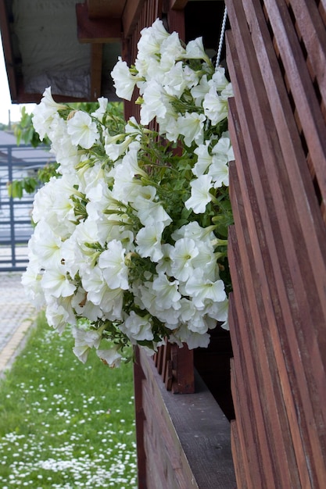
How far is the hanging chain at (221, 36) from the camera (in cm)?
159.4
